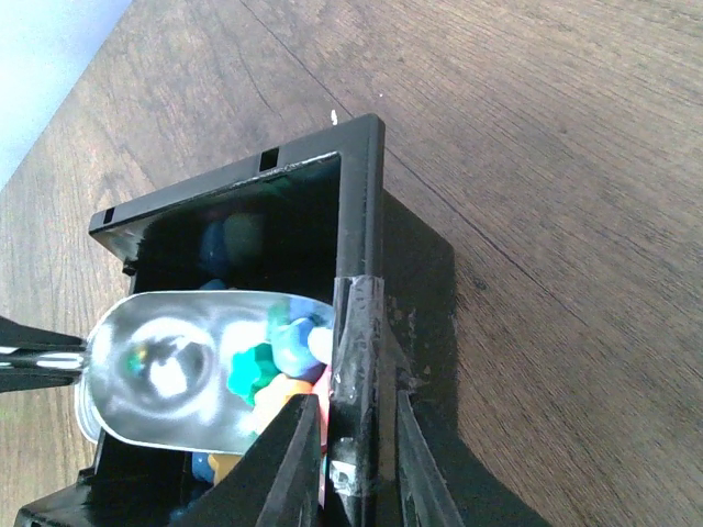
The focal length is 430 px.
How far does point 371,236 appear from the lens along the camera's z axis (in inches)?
3.75

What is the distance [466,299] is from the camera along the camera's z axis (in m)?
0.162

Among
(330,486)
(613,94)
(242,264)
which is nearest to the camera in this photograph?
(330,486)

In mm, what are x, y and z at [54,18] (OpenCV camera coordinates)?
(-343, -286, 494)

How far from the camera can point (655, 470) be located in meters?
0.117

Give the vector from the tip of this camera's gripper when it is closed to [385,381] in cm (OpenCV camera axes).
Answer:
(0.6, -0.8, 0.0)

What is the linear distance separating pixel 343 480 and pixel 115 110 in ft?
1.423

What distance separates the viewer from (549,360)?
14.0 cm

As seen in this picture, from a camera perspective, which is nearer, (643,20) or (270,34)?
(643,20)

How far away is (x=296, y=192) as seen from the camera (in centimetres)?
13.0

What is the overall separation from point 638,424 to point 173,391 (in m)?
0.163

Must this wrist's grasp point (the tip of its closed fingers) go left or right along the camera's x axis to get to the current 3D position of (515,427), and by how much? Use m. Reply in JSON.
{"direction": "right", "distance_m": 0.053}

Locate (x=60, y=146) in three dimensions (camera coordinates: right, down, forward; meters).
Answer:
(-0.315, -0.128, 0.463)

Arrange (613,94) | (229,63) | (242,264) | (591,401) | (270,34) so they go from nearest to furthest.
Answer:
(591,401), (613,94), (242,264), (270,34), (229,63)

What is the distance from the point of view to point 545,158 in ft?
0.523

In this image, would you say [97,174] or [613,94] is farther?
[97,174]

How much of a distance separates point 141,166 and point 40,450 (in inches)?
8.81

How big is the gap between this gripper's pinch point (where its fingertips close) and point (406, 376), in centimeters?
2.8

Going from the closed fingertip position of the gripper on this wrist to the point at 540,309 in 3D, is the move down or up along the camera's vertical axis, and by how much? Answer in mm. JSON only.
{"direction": "up", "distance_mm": 19}

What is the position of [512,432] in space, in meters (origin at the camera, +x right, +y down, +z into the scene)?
(0.054, 0.055, 0.140)

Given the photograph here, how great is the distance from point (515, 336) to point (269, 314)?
9.0cm

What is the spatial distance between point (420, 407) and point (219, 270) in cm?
15.6

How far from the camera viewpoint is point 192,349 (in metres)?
0.176

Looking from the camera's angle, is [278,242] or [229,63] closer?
[278,242]

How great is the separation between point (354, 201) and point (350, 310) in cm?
2.6

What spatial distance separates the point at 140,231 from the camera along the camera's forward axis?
0.559ft

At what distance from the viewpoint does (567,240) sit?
0.483 feet
